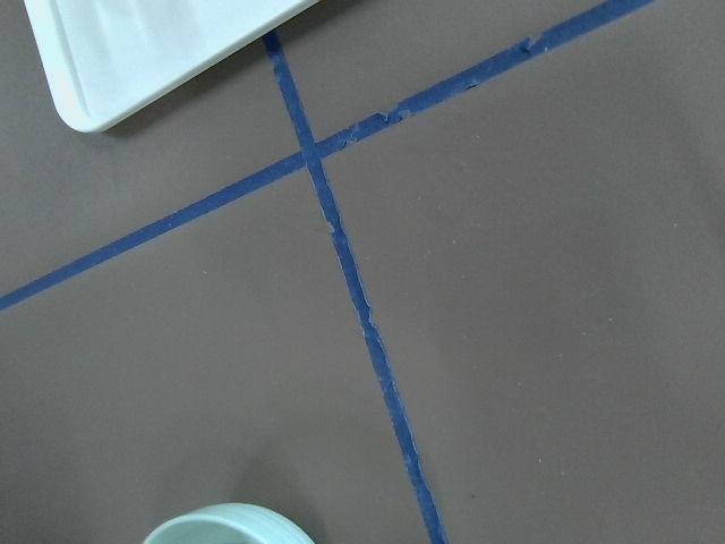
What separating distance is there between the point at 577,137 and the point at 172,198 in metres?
0.252

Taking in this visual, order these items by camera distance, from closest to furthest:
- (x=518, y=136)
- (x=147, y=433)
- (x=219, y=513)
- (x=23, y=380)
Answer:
1. (x=518, y=136)
2. (x=219, y=513)
3. (x=147, y=433)
4. (x=23, y=380)

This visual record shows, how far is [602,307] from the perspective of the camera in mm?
260

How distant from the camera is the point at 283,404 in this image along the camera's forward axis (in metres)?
0.331

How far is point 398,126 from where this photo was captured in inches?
11.46

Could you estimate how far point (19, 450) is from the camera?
1.407 feet

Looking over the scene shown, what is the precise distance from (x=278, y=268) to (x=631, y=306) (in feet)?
0.649

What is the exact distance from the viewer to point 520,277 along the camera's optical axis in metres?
0.273

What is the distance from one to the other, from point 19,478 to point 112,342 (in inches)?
6.49

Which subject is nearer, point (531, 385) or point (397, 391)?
point (531, 385)

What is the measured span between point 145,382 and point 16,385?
13.8 centimetres

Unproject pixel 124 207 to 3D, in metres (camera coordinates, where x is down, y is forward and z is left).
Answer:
(-0.044, 0.369, 0.169)

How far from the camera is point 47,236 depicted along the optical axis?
1.309 feet

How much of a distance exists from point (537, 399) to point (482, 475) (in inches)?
2.11

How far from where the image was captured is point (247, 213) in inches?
13.05

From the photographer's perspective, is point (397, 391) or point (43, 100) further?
point (43, 100)

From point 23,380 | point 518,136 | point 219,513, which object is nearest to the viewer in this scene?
point 518,136

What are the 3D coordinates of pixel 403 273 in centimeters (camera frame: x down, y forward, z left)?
(0.2, 29.6, -2.3)

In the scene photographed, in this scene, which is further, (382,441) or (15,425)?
(15,425)

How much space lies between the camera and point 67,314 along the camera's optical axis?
0.397m

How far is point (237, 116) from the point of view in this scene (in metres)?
0.329

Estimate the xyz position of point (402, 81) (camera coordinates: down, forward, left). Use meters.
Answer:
(-0.104, 0.288, -0.021)

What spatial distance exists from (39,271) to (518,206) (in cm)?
35.9
